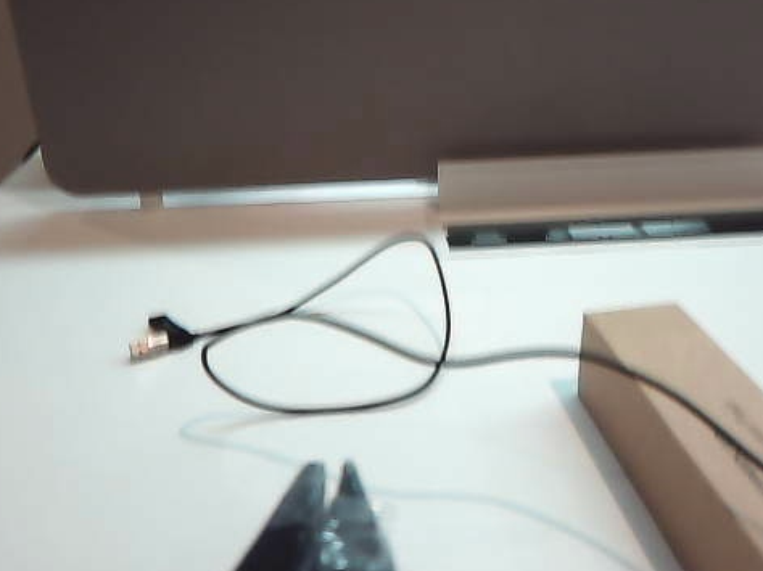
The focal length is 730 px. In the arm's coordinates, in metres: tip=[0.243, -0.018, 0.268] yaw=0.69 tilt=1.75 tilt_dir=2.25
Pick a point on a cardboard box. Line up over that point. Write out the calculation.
Cardboard box: pixel (733, 526)
Where the gripper would land: below the picture
Error right in the picture ≈ 0.150 m
Error up in the picture ≈ 0.185 m
Picture right, in the arm's axes = (cos(yaw), sin(yaw)) = (cos(0.69), sin(0.69)) = (0.771, 0.637)
Picture up, in the arm's axes = (-sin(yaw), cos(yaw)) = (-0.637, 0.771)
Move = error right × picture right + error up × picture up = 0.150 × (0.771, 0.637) + 0.185 × (-0.637, 0.771) = (-0.002, 0.238) m
Goal = tip + move = (0.243, -0.018) + (-0.002, 0.238) = (0.241, 0.220) m
Length of the move = √((-0.002)² + 0.238²) = 0.238 m
Lined up already (within 0.02 m)? 0.238 ≥ 0.02, so no
